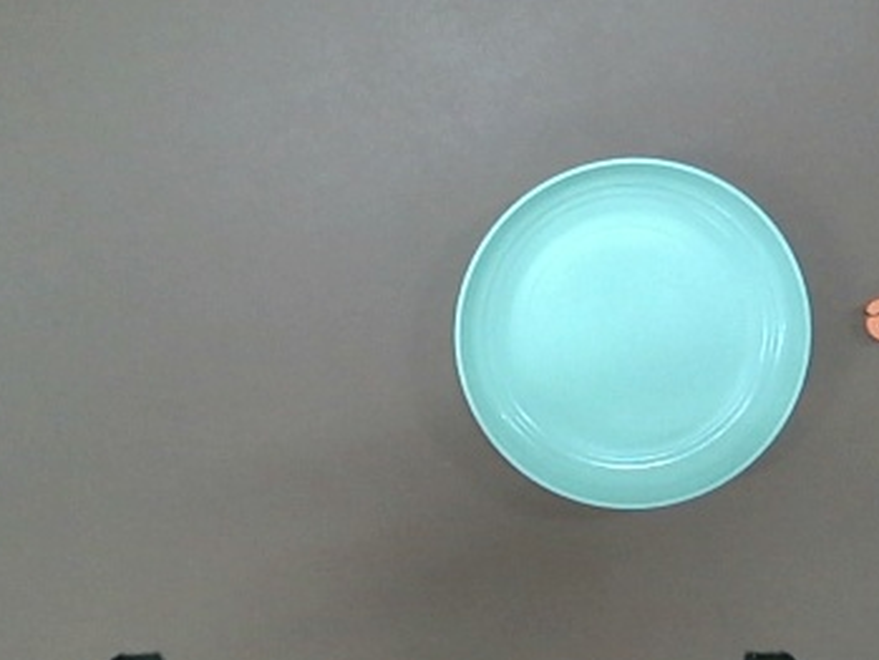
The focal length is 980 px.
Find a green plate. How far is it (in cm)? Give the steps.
Location: (633, 333)
Edges: (454, 335), (809, 335)
Apparent size = 809 - 454 = 355 px
True size: about 19.8 cm
Depth = focal length * true size / apparent size = 980 * 19.8 / 355 = 54.7 cm
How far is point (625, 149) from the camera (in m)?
0.56
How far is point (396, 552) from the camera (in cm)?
58.2
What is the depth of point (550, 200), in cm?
54.2
